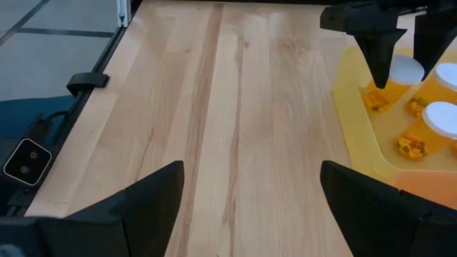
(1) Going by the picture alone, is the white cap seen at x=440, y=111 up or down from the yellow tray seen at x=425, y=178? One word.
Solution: up
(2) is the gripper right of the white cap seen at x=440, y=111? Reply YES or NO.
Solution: NO
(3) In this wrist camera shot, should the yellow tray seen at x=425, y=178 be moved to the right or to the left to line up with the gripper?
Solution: left
